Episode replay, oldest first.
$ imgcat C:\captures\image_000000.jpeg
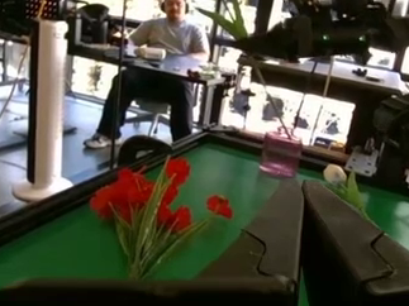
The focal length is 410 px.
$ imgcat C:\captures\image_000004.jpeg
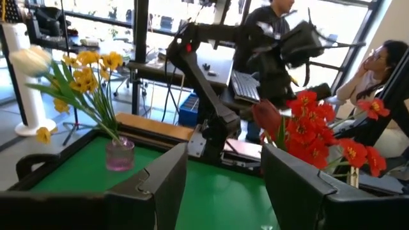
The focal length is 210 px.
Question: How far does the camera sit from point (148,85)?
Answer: 3.11 m

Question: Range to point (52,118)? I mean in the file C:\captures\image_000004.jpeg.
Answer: 2.05 m

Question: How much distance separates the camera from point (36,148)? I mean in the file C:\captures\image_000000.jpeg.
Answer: 2.26 m

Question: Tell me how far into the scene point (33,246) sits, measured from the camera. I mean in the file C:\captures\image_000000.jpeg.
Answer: 0.42 m

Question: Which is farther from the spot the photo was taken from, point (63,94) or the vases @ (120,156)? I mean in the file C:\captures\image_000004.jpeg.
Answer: The vases @ (120,156)

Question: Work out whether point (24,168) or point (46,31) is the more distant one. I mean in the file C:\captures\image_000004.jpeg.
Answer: Point (46,31)

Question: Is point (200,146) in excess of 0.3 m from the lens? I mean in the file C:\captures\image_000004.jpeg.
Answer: Yep

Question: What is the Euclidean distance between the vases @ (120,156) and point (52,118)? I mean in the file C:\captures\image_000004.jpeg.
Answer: 2.04 m

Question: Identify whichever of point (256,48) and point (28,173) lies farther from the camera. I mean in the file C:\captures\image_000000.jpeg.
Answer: Point (28,173)

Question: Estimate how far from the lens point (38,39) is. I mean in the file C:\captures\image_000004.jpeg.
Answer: 1.69 m

